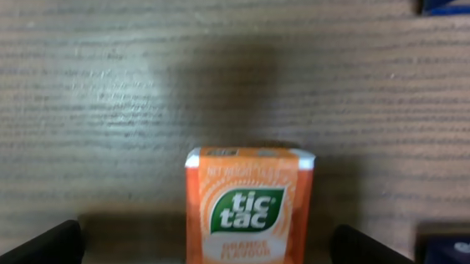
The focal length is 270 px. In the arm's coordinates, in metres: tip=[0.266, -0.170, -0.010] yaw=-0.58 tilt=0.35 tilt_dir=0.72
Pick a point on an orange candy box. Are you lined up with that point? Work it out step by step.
Orange candy box: at (248, 219)
Going straight down, the gripper lands at: (202, 240)
Offset right in the picture ≈ 0.012 m
Offset up in the picture ≈ 0.016 m
Picture right, in the arm's axes = (cos(yaw), sin(yaw)) = (cos(-0.58), sin(-0.58)) = (0.836, -0.548)
Picture up, in the arm's axes = (-sin(yaw), cos(yaw)) = (0.548, 0.836)
Move = offset right · picture right + offset up · picture up = 0.012 · (0.836, -0.548) + 0.016 · (0.548, 0.836) = (0.019, 0.007) m
Target = tip + move = (0.266, -0.170) + (0.019, 0.007) = (0.285, -0.163) m
Length of the move = √(0.019² + 0.007²) = 0.02025 m
Lined up (within 0.02 m)? 0.02025 ≥ 0.02, so no
